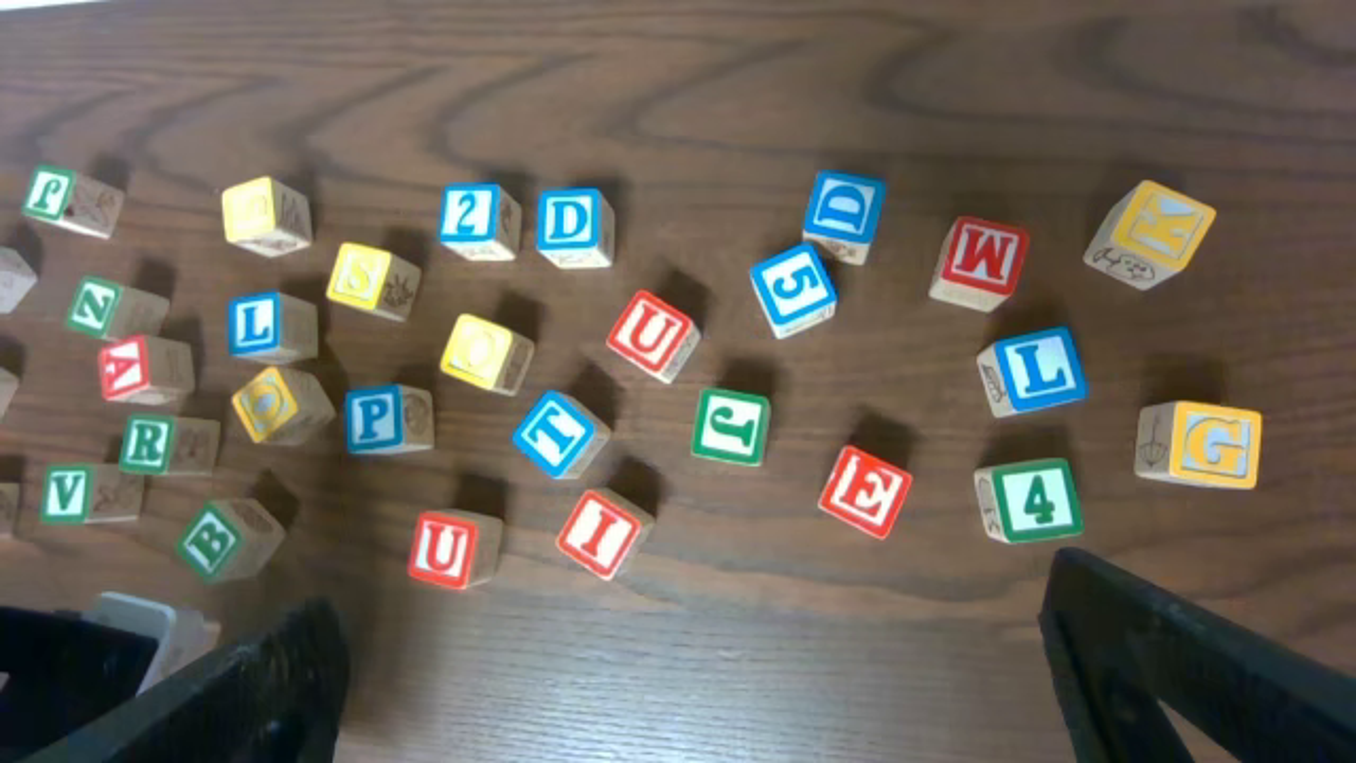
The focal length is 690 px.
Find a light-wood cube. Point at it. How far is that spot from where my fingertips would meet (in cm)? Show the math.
Where the fingertips would meet: pixel (669, 630), depth ≈ 9.5 cm
Light-wood cube: pixel (284, 410), depth ≈ 34.2 cm
Ahead = object depth − fingertip depth = 34.2 − 9.5 = 24.7 cm
Right of the fingertips ≈ -19.3 cm
Down from the fingertips ≈ -1.9 cm
Total distance = √(ahead² + right² + down²) = √(24.7² + (-19.3)² + (-1.9)²) = 31.4 cm
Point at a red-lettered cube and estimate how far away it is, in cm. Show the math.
Location: (863, 497)
Edge pixels: (832, 476), (899, 508)
Apparent size = √((899 − 832)² + (508 − 476)²) = 74 px
Real size ≈ 3.0 cm
Distance = focal length × real size / apparent size = 690 × 3.0 / 74 = 28.0 cm
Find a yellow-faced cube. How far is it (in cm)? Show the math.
Location: (488, 357)
Edge pixels: (450, 340), (525, 370)
Apparent size = √((525 − 450)² + (370 − 340)²) = 81 px
Real size ≈ 3.8 cm
Distance = focal length × real size / apparent size = 690 × 3.8 / 81 = 32.4 cm
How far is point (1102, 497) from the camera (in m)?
0.296
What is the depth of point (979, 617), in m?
0.298
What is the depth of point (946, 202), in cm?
32.6
